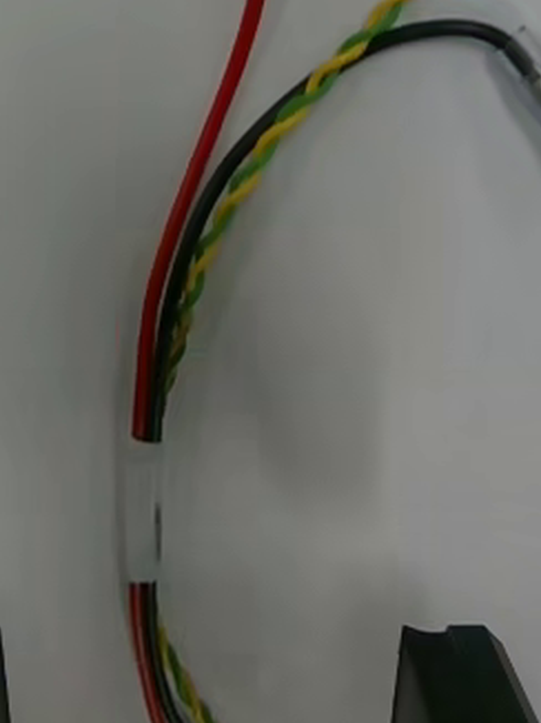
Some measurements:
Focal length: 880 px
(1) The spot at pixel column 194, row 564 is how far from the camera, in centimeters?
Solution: 13.0 cm
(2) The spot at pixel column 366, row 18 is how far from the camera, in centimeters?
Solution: 9.6 cm
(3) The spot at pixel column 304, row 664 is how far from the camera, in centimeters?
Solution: 13.9 cm
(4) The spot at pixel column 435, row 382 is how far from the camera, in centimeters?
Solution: 11.7 cm
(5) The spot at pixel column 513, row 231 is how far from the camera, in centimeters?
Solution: 10.8 cm
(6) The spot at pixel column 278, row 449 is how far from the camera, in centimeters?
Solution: 12.2 cm
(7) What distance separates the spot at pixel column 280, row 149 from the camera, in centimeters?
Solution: 10.2 cm
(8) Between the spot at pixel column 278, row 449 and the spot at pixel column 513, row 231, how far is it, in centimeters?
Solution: 4.2 cm
